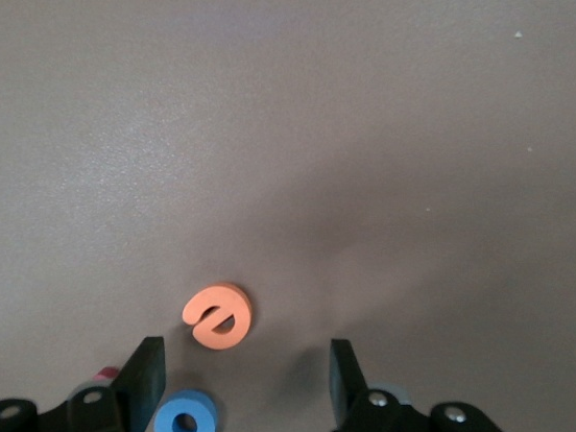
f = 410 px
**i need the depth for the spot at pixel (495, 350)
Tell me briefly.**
Roughly 16.9 centimetres from the viewpoint.

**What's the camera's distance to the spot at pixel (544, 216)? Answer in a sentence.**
I'd say 16.5 centimetres.

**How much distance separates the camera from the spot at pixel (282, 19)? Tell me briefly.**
Approximately 16.0 centimetres.

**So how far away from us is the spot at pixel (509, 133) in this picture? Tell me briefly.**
Roughly 16.3 centimetres from the viewpoint.

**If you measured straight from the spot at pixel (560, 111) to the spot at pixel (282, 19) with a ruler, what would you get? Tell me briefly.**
11.7 centimetres

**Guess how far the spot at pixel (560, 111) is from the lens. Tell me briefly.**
16.2 centimetres or so.

